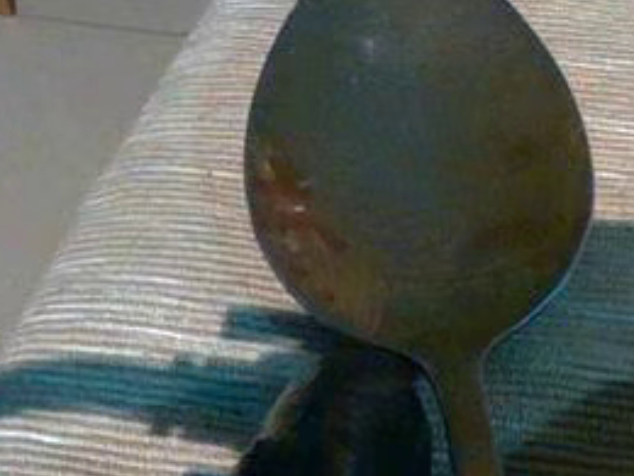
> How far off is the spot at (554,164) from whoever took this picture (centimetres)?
12.5 cm
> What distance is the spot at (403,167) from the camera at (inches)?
4.8 in
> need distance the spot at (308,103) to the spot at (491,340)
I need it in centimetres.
4.0 cm
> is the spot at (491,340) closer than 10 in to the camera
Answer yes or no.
yes
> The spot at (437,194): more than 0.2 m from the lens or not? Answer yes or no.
no
